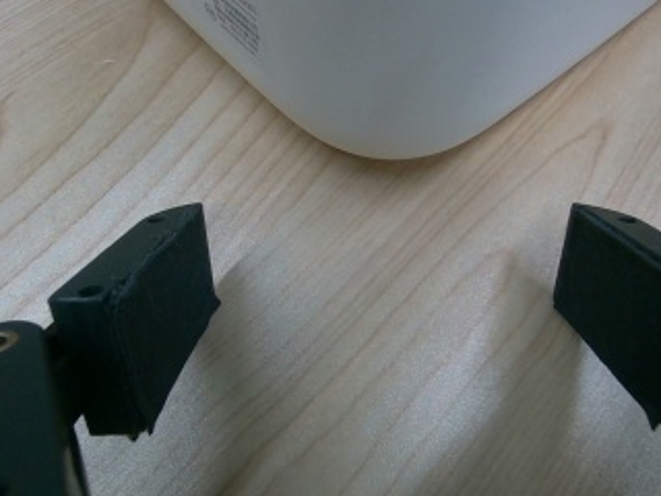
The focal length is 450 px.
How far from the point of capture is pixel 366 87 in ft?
0.272

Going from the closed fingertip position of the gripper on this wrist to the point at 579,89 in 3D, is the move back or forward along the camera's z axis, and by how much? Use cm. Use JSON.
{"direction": "forward", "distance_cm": 3.2}

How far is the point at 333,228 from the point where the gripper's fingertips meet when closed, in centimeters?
1.8

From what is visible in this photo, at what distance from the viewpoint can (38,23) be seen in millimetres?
153

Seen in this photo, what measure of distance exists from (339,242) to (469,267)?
0.116 feet

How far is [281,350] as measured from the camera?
11.0 cm

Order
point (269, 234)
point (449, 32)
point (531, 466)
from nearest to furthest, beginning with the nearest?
1. point (449, 32)
2. point (531, 466)
3. point (269, 234)

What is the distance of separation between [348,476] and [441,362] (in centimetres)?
3.4

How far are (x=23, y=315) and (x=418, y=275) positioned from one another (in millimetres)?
100

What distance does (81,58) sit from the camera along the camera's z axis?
5.78 inches

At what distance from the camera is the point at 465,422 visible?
0.103 m

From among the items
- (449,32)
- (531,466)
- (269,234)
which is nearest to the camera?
(449,32)

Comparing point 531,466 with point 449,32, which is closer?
point 449,32

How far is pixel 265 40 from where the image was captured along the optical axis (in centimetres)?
9.1

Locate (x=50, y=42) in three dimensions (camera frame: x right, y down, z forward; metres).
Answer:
(-0.090, -0.067, 0.150)

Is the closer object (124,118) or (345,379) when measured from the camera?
(345,379)

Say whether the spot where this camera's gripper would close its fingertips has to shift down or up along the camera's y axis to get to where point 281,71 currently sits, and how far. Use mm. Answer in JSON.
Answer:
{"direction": "up", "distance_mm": 32}

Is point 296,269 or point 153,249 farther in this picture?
point 296,269

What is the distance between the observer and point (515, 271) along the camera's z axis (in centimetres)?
11.6

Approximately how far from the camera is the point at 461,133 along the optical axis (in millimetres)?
100

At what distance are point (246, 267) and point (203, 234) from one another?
0.077 ft

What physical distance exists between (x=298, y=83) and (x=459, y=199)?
5.8 centimetres

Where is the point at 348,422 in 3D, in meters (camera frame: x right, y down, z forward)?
(0.004, 0.040, 0.103)

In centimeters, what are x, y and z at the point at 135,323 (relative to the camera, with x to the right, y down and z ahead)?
(-3.0, 1.2, 7.1)

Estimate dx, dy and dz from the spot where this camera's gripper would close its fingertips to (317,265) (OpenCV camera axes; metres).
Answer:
(-0.015, 0.009, 0.011)

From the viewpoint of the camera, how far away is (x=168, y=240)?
83 millimetres
